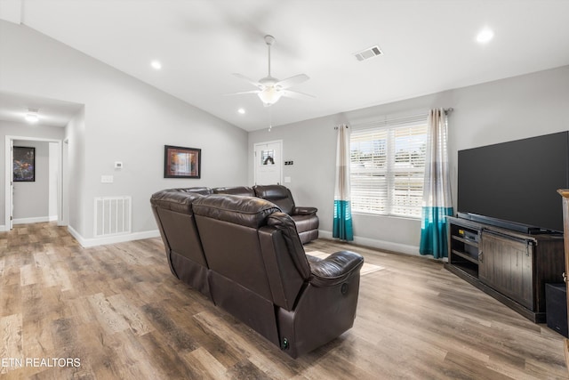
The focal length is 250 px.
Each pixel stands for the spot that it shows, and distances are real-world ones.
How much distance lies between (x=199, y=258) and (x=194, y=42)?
3112 mm

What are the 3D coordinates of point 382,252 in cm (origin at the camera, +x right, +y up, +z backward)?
(167, -106, -430)

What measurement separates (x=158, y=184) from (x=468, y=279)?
557 centimetres

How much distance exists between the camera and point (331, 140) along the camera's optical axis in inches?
206

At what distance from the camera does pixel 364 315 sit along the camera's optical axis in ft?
7.46

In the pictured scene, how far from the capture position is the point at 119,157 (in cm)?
486

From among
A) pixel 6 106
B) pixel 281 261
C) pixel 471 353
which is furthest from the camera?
pixel 6 106

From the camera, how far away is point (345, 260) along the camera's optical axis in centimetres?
180

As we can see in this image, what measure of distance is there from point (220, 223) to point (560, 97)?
161 inches

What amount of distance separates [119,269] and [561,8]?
5542mm

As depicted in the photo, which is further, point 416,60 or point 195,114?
point 195,114

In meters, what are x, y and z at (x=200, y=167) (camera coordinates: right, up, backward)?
(-2.01, 0.53, -6.05)

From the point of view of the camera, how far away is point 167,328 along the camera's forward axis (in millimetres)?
2014

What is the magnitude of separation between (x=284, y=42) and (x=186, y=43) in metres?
1.51

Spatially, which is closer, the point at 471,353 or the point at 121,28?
the point at 471,353

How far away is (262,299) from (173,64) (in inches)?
168

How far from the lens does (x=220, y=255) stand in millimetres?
1973

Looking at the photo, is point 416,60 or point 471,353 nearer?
point 471,353

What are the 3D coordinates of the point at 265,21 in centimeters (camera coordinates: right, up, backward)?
(-23, 200, -301)

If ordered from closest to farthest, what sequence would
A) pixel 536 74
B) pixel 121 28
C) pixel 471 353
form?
pixel 471 353, pixel 536 74, pixel 121 28

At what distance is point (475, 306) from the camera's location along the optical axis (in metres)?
2.44

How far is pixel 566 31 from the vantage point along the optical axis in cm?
251

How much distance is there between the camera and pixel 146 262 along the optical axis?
3.65m
